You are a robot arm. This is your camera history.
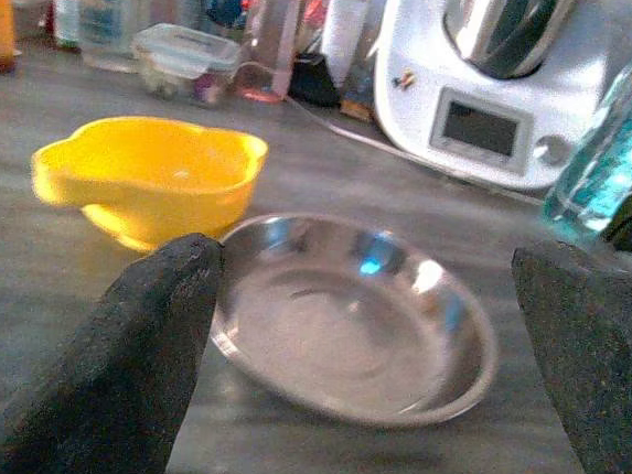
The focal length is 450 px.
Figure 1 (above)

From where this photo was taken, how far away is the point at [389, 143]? 589 millimeters.
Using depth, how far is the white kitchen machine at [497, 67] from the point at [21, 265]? 557 millimeters.
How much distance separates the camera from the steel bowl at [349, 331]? 249 millimeters.
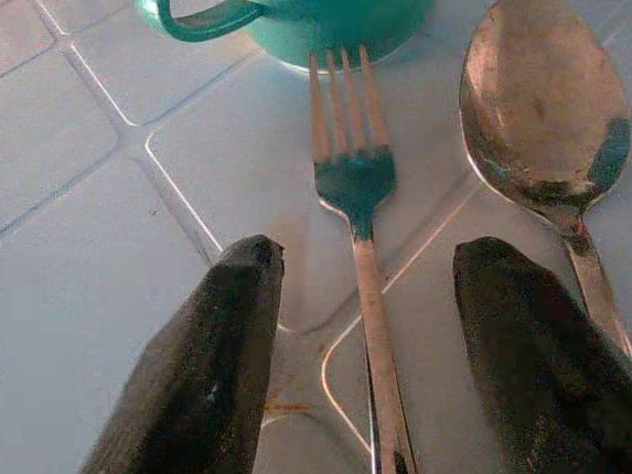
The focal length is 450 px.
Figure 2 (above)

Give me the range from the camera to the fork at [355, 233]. 114 millimeters.
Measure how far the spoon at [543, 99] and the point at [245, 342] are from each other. 89 millimeters.
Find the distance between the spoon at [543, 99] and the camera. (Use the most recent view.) 106 millimeters.
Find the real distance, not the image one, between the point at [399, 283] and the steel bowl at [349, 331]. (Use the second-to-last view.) 54 millimeters.
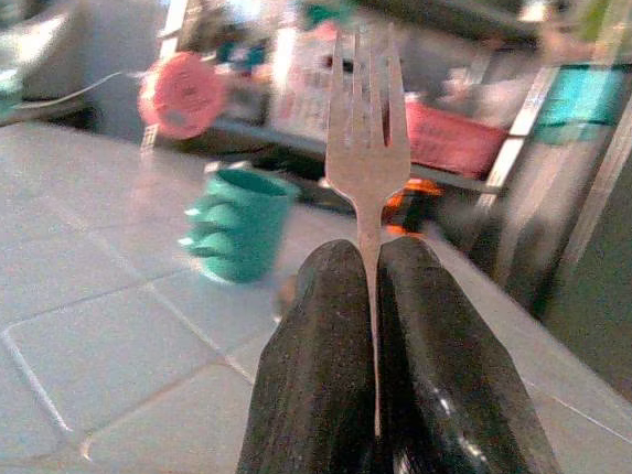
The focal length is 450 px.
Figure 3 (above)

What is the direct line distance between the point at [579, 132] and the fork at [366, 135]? 851 millimeters.
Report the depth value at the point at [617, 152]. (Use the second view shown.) 102 millimeters.
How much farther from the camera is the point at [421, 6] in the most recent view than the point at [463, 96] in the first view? 373 millimeters.
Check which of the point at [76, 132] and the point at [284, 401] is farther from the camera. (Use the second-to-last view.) The point at [76, 132].
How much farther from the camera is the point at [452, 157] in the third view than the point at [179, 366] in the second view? 882 millimeters.
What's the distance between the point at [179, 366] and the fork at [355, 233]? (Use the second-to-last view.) 61 millimeters.
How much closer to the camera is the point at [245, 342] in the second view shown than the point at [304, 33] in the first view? 583 millimeters.
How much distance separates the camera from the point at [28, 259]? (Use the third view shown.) 360 millimeters.
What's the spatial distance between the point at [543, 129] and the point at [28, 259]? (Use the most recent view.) 883 millimeters.
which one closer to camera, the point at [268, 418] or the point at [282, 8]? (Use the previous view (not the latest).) The point at [268, 418].
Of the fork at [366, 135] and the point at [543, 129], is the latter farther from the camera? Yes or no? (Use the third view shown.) Yes.
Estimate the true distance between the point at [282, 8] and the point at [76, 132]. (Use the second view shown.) 94 millimeters.
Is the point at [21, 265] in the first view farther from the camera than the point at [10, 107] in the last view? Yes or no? No.
